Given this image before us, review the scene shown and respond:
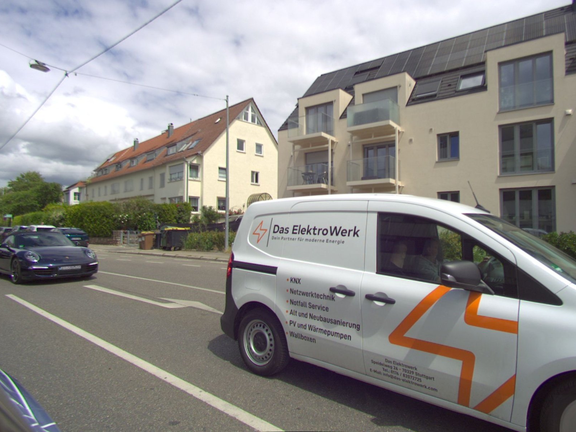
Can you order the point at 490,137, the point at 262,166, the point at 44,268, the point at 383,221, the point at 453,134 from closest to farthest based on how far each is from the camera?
the point at 383,221, the point at 44,268, the point at 490,137, the point at 453,134, the point at 262,166

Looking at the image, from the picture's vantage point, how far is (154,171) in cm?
4001

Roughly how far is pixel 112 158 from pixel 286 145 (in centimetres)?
4947

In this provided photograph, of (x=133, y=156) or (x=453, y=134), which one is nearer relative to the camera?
(x=453, y=134)

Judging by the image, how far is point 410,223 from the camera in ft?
9.02

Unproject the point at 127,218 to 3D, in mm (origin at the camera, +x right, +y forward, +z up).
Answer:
(-11637, 26657, -169)

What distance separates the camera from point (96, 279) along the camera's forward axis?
33.0 ft

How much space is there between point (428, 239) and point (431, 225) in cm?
11

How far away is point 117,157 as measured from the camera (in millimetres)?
59504

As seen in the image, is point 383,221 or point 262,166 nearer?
point 383,221

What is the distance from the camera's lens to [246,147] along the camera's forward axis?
36.1 metres

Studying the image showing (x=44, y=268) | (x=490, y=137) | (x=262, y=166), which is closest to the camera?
(x=44, y=268)

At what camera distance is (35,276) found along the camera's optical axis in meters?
9.22

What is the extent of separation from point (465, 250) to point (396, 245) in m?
1.35

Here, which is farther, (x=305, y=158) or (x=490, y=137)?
(x=305, y=158)

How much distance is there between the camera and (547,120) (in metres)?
14.6

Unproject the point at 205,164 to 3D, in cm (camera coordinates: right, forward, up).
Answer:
(-744, 3287, 456)

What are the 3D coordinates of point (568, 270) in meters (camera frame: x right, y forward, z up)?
(2.41, 2.98, -0.46)

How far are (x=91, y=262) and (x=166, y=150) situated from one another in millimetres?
33448

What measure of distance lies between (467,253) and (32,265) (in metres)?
10.3

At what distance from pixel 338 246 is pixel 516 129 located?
15804mm

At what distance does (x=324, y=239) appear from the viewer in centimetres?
322

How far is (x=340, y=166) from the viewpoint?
2013 cm
